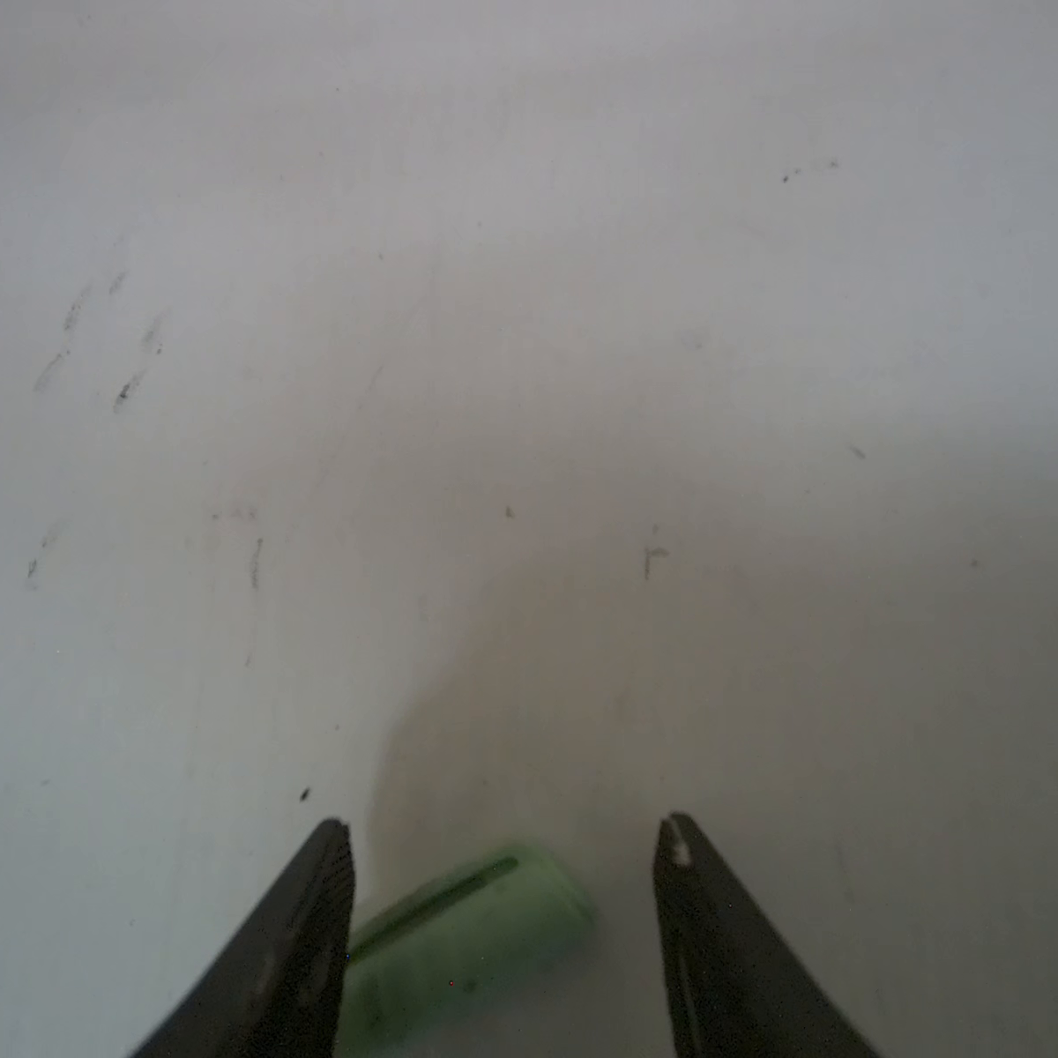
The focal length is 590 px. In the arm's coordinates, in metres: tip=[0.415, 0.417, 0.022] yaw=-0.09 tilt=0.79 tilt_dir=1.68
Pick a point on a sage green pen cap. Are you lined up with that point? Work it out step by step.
Sage green pen cap: pixel (459, 943)
Where the gripper would land if lowered straight down: (507, 848)
Gap right in the picture ~ -0.007 m
Gap up in the picture ~ -0.013 m
Picture right, in the arm's axes = (cos(yaw), sin(yaw)) = (cos(-0.09), sin(-0.09)) = (0.996, -0.090)
Picture up, in the arm's axes = (-sin(yaw), cos(yaw)) = (0.090, 0.996)
Move = gap right * picture right + gap up * picture up = -0.007 * (0.996, -0.090) + (-0.013) * (0.090, 0.996) = (-0.008, -0.012) m
Target = tip + move = (0.415, 0.417) + (-0.008, -0.012) = (0.407, 0.405) m
Length of the move = sqrt((-0.008)**2 + (-0.012)**2) = 0.014 m
Lined up (within 0.02 m)? 0.014 < 0.02, so yes
